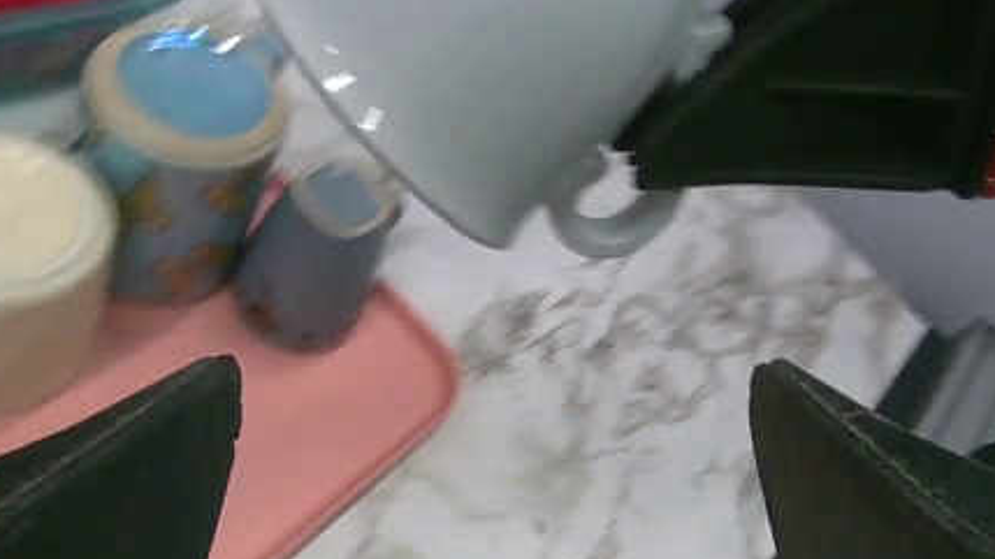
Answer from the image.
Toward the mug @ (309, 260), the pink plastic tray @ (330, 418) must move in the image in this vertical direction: up.
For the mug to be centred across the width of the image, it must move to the right.
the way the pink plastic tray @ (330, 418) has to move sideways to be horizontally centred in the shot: right.
